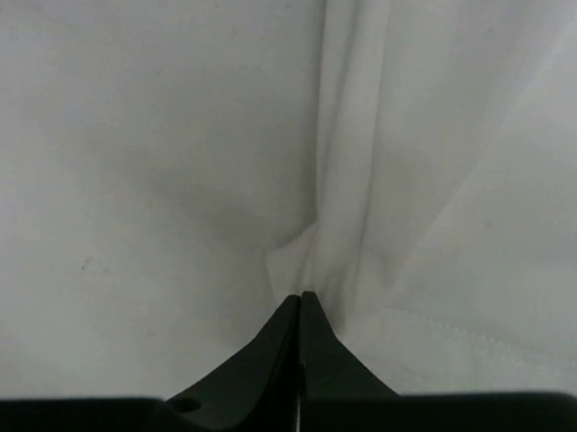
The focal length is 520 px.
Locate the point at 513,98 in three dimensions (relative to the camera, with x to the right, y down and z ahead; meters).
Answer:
(0.060, -0.031, 0.136)

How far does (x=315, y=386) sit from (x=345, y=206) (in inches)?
2.97

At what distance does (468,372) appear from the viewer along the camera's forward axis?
14.8 cm

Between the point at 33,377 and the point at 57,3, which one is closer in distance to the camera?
the point at 57,3

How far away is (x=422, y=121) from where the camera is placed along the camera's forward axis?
143 mm

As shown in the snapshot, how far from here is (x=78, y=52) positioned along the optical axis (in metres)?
0.168

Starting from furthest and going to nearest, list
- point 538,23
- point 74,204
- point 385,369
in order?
point 74,204
point 385,369
point 538,23

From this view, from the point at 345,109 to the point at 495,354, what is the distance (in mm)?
83

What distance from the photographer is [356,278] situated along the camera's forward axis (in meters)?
0.152

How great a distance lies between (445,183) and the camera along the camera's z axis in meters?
0.143

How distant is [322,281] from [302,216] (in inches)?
0.79

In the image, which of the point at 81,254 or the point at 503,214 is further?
the point at 81,254

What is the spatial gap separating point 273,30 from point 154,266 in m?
0.082

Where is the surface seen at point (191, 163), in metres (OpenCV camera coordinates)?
(-0.030, -0.016, 0.163)

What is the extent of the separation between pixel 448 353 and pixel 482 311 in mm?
16

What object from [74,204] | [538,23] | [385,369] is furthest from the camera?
[74,204]

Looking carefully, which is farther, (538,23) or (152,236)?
(152,236)

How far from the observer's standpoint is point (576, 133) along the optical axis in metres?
0.133

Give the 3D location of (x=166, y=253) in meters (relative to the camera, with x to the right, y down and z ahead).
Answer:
(-0.039, 0.012, 0.169)

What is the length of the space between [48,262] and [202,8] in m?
0.100

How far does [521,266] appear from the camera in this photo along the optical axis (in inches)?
5.54

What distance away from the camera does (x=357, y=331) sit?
15.4 centimetres

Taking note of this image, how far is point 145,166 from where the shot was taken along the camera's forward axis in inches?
6.59
